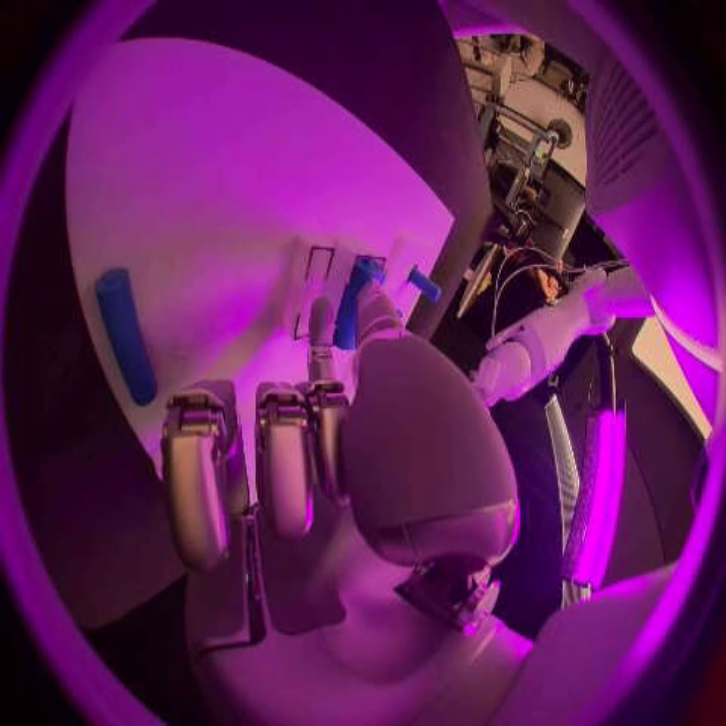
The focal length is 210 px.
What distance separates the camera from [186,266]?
0.067 meters

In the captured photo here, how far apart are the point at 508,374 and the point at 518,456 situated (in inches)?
65.97

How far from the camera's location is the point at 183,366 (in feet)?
0.288

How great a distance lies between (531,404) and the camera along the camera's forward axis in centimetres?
200.9

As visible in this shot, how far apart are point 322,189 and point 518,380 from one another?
404mm

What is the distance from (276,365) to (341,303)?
0.208 ft

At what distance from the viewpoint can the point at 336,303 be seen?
5.77 inches

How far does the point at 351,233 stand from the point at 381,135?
2.40 inches

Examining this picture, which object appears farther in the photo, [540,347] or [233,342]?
[540,347]

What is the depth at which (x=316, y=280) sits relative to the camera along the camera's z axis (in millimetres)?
122

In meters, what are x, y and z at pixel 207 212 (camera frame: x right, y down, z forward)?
(-0.063, -0.051, 0.063)

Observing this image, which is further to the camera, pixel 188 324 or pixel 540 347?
pixel 540 347

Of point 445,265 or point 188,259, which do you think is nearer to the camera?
point 188,259

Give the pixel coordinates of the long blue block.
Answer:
(124,335)

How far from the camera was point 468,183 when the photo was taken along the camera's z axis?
0.243m

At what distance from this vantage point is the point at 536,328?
1.086 ft

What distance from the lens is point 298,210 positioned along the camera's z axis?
0.097 meters

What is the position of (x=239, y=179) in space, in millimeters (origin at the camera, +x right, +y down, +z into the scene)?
(-51, -64, 65)
